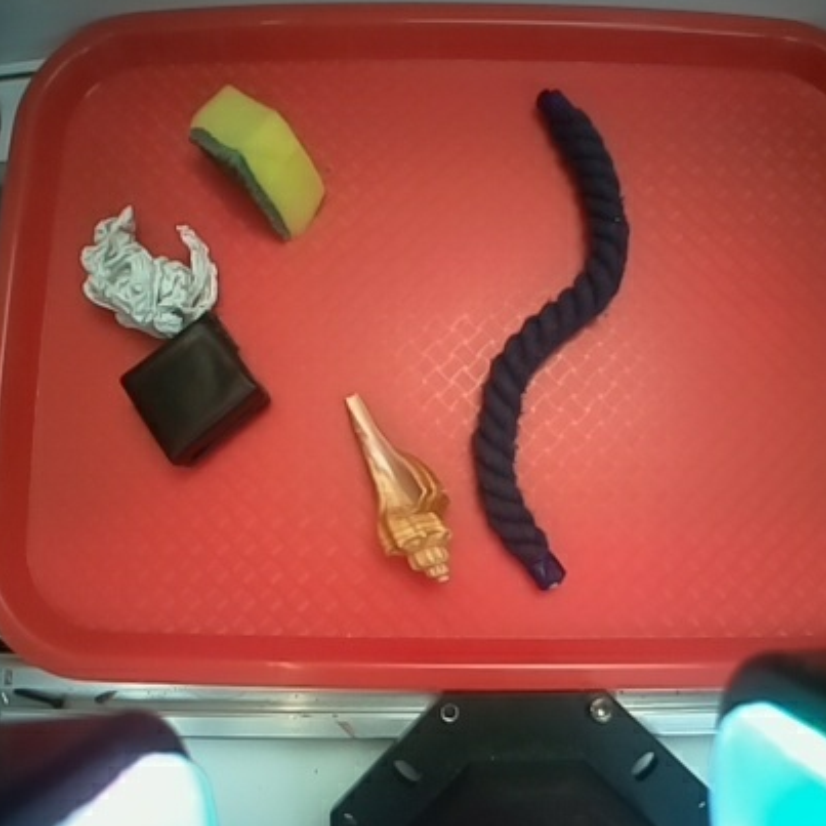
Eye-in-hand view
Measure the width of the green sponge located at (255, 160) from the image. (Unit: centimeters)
Roughly 2.9 centimeters.

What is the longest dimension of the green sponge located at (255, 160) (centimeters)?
It's about 6.4 centimeters long.

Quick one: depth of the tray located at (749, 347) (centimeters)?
Maybe 29.3 centimeters.

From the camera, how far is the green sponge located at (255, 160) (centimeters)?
Looks like 26.2 centimeters.

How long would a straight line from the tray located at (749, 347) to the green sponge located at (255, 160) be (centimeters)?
~22.0 centimeters

